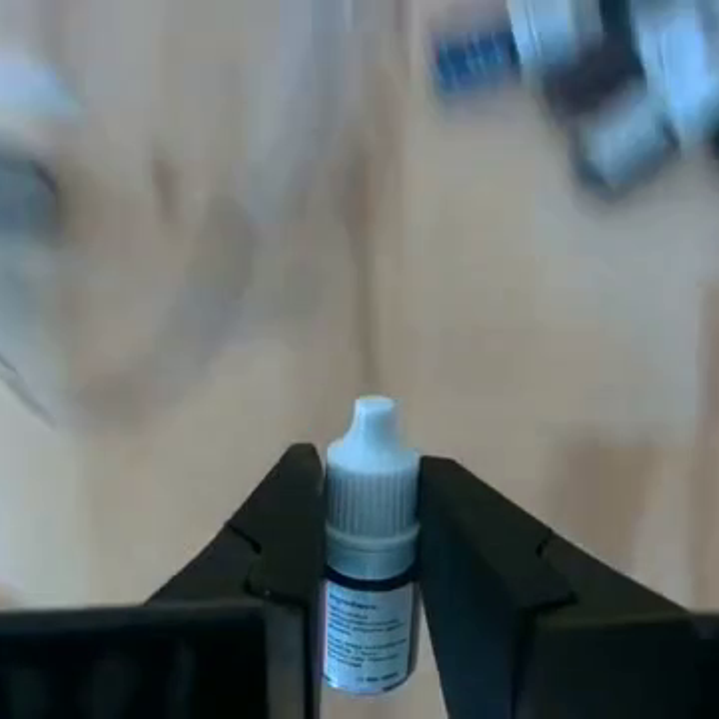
Exercise: find the lateral displacement from the fingertips to the white-capped bottle at (372, 468). I need it in centimeters.
Left 0.3 centimetres.
Up or down from the gripper's aim in the wrist cam: how far to the white-capped bottle at (372, 468) in centimeters?
Up 1.3 centimetres.
